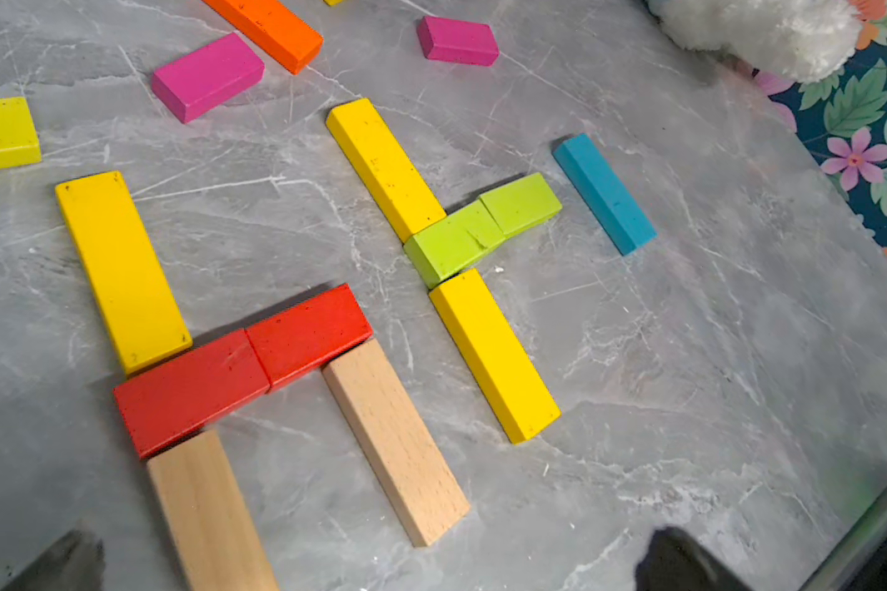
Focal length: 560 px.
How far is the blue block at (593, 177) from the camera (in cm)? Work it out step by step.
True size ≈ 8.9 cm
Endpoints: (567, 140), (641, 245)
Size in pixels = sqrt((641 - 567)^2 + (245 - 140)^2) = 128 px
Distance from the camera = focal length * true size / size in pixels = 560 * 8.9 / 128 = 38.9 cm
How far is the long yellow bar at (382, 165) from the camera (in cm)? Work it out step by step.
True size ≈ 8.9 cm
Endpoints: (344, 105), (423, 228)
Size in pixels = sqrt((423 - 344)^2 + (228 - 105)^2) = 146 px
Distance from the camera = focal length * true size / size in pixels = 560 * 8.9 / 146 = 34.1 cm
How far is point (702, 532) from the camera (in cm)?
32.9
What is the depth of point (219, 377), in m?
0.25
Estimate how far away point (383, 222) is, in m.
0.34
